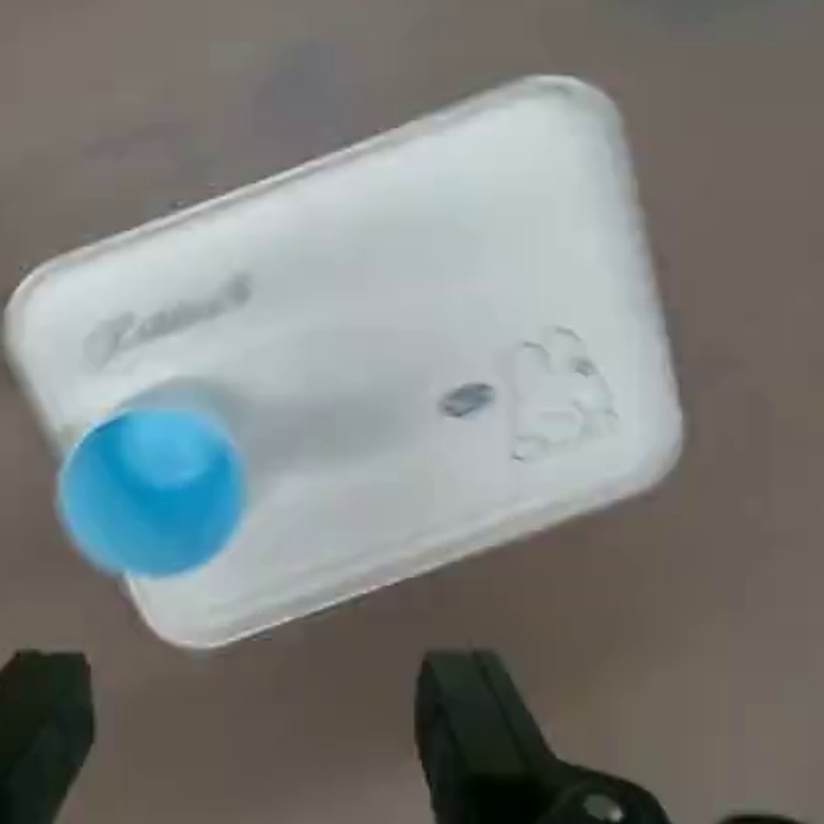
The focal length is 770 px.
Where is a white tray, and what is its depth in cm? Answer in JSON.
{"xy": [343, 363], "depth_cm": 39.0}
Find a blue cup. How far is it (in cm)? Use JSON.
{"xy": [154, 487], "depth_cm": 38.5}
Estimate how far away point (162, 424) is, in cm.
38.0
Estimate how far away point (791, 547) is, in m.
0.445
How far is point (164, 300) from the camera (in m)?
0.373
